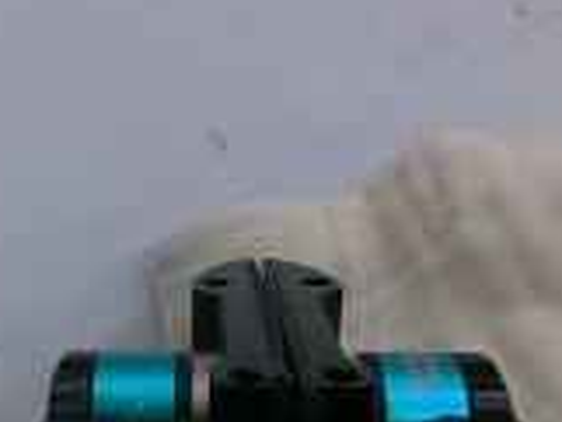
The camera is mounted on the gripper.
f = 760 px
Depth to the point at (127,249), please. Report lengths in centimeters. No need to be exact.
12 cm
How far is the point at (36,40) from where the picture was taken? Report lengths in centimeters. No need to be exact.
15 cm
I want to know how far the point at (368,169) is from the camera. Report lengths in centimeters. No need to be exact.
14 cm
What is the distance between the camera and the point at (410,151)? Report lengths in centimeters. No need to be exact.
14 cm
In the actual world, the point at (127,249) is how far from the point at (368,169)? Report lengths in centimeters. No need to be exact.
4 cm
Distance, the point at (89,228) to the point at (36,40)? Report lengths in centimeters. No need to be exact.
4 cm
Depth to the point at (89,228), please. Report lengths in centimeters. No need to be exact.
13 cm
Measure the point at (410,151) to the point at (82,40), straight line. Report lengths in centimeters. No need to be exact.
7 cm
